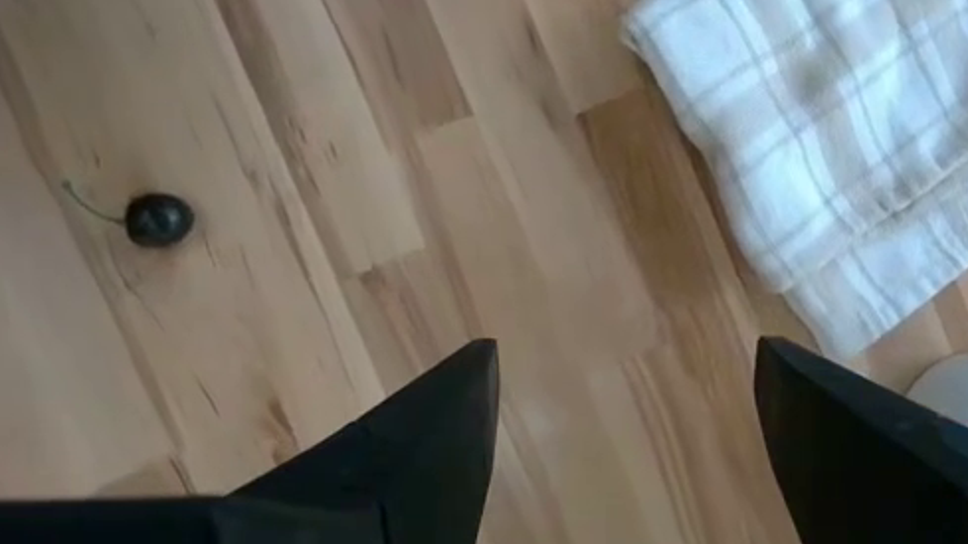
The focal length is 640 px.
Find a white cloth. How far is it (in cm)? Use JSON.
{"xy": [921, 54], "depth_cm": 30.3}
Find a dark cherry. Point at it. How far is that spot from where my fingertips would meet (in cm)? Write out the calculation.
Where the fingertips would meet: at (640, 365), depth ≈ 10.9 cm
Dark cherry: at (159, 220), depth ≈ 26.7 cm
Ahead = object depth - fingertip depth = 26.7 - 10.9 = 15.8 cm
Right of the fingertips ≈ -18.6 cm
Down from the fingertips ≈ -3.3 cm
Total distance = √(ahead² + right² + down²) = √(15.8² + (-18.6)² + (-3.3)²) = 24.6 cm
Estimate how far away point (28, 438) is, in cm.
27.7
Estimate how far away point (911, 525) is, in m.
0.07
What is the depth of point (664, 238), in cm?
31.4
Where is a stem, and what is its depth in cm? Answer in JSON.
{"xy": [68, 184], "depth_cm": 28.1}
